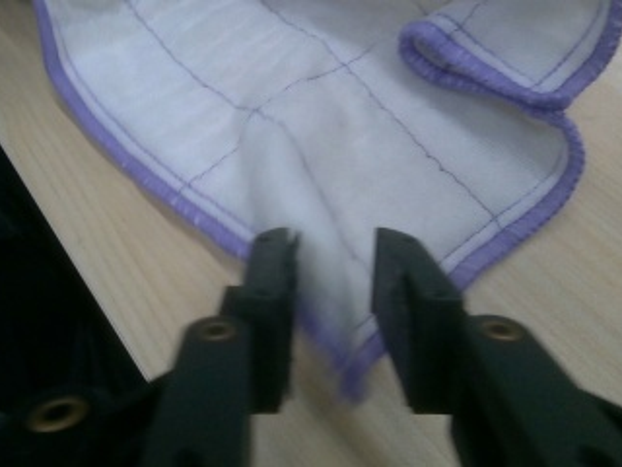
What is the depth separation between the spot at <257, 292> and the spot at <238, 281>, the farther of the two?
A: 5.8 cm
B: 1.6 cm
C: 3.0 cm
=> A
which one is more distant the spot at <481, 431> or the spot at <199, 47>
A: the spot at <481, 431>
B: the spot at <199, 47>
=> B
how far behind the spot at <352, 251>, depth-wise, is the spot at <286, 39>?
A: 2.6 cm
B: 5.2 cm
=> B
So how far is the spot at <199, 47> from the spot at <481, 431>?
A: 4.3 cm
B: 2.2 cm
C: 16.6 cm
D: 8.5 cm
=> C
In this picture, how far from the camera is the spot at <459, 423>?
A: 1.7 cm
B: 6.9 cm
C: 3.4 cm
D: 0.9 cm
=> B
